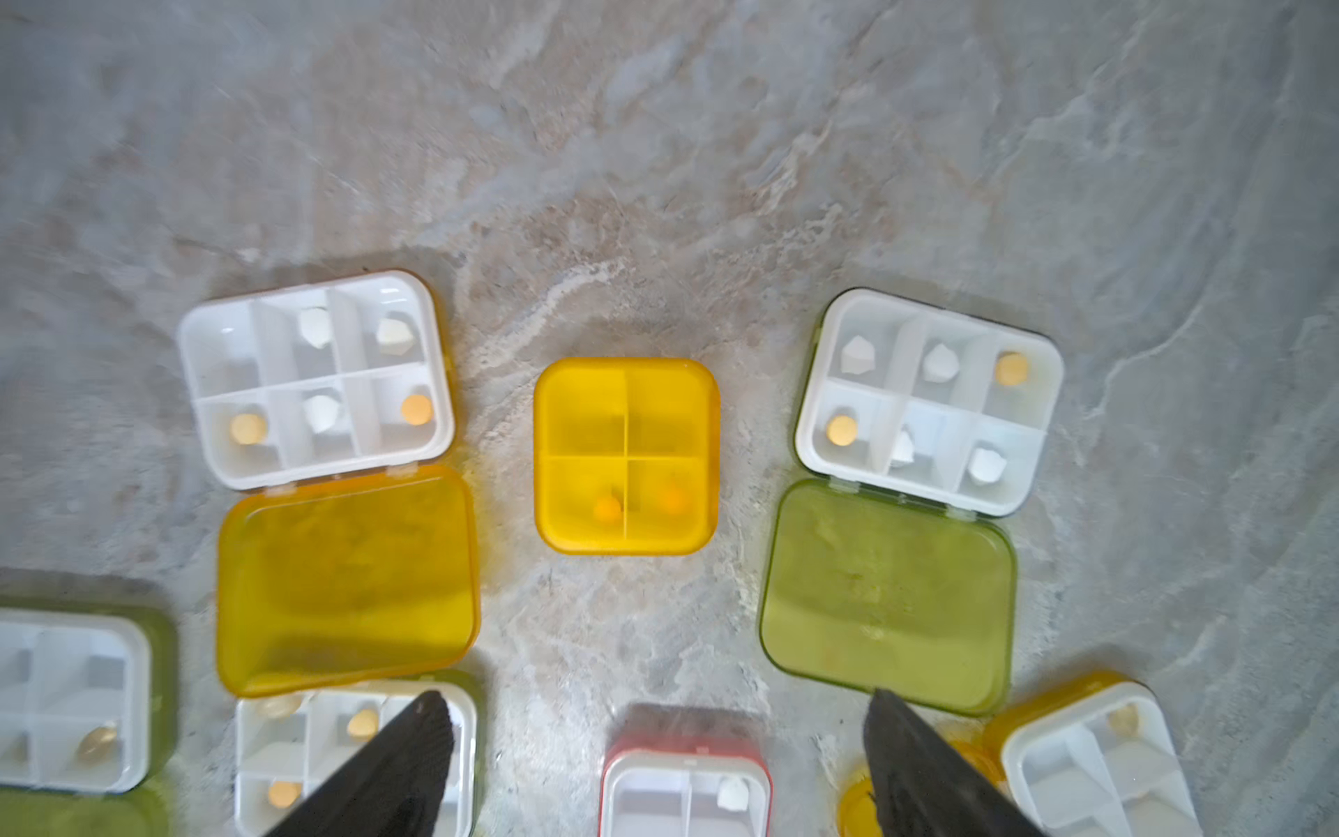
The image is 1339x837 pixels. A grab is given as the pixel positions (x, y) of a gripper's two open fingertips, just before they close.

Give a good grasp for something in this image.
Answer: [[518, 455], [735, 457]]

